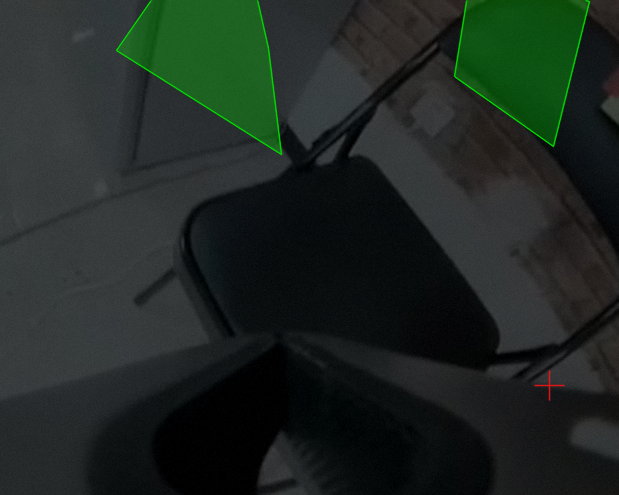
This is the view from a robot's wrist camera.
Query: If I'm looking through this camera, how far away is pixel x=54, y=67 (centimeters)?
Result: 73
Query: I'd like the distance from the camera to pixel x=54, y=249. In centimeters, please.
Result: 59
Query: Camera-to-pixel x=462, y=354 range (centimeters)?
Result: 47
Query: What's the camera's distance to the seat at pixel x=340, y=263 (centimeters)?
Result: 42
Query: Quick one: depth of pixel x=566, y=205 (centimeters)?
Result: 62
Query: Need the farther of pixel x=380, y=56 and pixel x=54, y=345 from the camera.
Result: pixel x=380, y=56
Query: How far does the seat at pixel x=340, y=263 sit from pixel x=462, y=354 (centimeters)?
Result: 23
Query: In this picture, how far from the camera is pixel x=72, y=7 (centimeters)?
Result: 57
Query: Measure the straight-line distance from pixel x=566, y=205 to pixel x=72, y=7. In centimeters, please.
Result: 124
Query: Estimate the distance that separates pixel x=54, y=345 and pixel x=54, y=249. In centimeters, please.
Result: 20
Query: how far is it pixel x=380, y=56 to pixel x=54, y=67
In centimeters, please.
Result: 95
